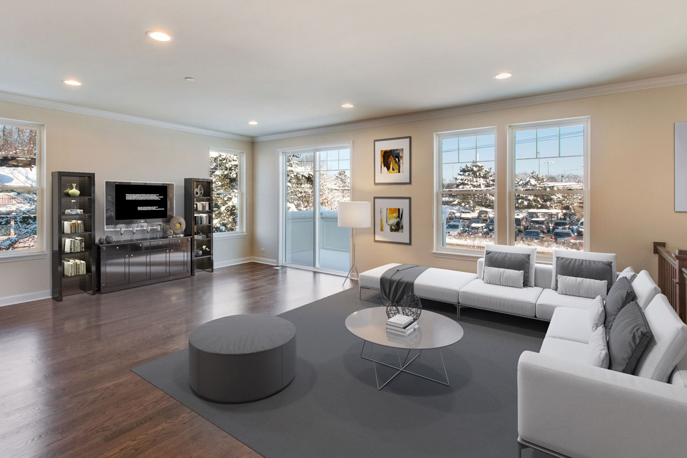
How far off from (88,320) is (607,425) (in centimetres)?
474

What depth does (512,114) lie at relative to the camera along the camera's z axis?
193 inches

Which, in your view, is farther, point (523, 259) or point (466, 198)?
point (466, 198)

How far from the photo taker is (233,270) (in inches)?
281

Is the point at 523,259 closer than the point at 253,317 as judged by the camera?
No

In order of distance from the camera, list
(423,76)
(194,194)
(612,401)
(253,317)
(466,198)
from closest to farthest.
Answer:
(612,401) < (253,317) < (423,76) < (466,198) < (194,194)

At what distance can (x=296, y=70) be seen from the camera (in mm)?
3779

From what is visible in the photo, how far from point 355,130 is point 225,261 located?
3.69m

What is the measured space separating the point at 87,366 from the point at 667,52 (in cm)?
562

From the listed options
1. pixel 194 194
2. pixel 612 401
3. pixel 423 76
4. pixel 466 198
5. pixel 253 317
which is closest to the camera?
pixel 612 401

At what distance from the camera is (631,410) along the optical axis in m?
1.62

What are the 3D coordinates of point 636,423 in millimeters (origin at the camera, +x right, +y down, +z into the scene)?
(1258, 838, 1612)

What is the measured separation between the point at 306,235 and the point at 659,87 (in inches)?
216

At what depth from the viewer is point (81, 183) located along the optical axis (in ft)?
17.6

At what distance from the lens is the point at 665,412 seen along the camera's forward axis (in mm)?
1551

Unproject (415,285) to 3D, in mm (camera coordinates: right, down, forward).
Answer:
(864, 685, 4512)

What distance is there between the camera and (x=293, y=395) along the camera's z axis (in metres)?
2.61

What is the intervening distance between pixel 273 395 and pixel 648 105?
187 inches

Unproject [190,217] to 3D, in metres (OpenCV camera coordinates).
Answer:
(-2.72, -0.21, 6.65)

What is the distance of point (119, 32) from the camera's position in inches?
115

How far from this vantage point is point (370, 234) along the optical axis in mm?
6301

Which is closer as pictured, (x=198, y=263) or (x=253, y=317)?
(x=253, y=317)

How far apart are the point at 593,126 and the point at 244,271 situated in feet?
19.1
